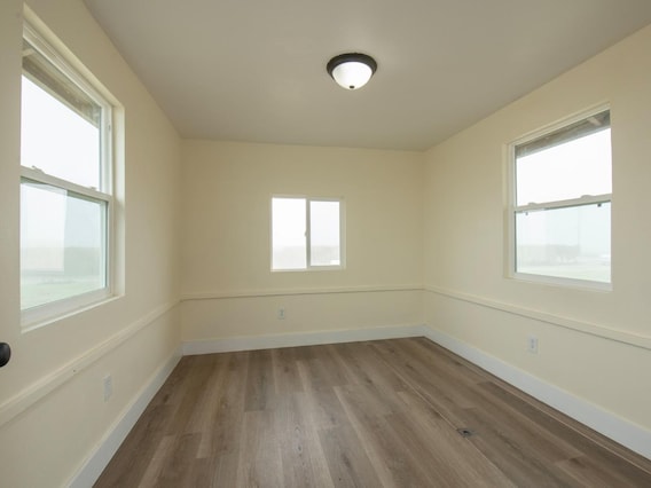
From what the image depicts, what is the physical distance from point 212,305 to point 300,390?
157 centimetres

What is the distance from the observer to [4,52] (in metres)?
1.14

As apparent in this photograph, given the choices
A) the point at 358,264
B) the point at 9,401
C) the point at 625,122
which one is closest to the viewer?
the point at 9,401

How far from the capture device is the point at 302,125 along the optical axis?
3209 mm

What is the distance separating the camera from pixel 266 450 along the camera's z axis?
6.22ft

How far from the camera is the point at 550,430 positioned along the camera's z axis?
1.99 metres

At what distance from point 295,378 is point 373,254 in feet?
6.03

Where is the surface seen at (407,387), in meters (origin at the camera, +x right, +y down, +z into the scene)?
(0.72, 1.25, 2.65)

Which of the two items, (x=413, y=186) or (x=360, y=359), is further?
(x=413, y=186)

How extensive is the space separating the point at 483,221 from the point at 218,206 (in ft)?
9.55

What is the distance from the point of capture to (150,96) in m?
2.60

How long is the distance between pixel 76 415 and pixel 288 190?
280 cm

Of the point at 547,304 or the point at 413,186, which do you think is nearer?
the point at 547,304

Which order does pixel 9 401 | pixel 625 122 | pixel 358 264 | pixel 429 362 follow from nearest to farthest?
1. pixel 9 401
2. pixel 625 122
3. pixel 429 362
4. pixel 358 264

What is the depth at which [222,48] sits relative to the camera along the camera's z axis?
1.98m

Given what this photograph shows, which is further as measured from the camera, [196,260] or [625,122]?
[196,260]

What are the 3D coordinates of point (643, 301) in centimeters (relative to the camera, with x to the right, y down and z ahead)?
(189, 34, 174)

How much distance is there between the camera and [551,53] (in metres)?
1.96

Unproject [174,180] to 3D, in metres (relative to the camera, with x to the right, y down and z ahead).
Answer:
(-1.58, -0.67, 3.34)

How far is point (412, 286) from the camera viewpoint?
4.11 m

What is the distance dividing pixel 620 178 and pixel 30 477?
332 centimetres

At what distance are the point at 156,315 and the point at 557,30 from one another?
3.46 meters

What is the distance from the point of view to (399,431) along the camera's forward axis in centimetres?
205
